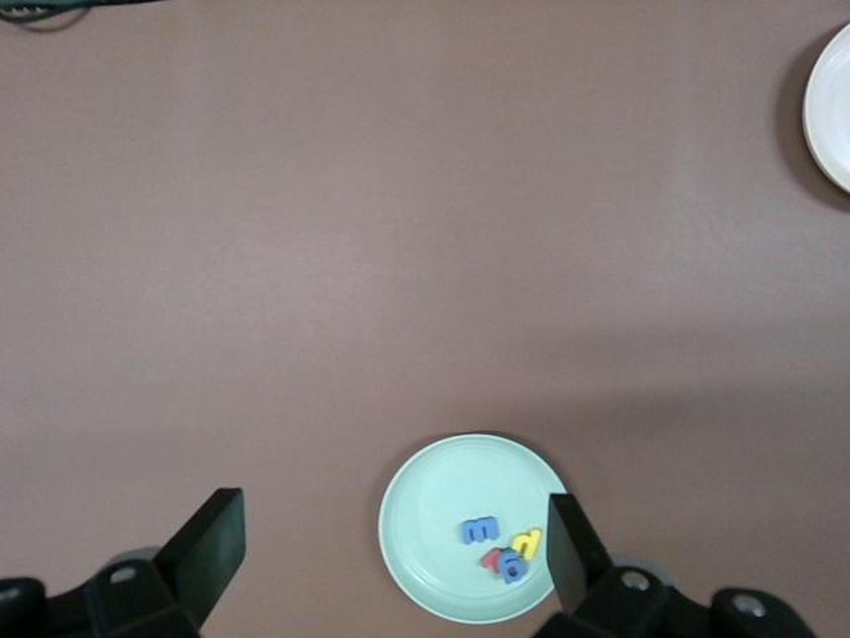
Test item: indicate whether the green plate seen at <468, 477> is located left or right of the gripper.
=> Right for the green plate seen at <468, 477>.
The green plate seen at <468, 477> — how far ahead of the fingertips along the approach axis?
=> I'd say 37.4 cm.
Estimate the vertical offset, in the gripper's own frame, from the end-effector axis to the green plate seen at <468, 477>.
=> You'd move 13.4 cm down.
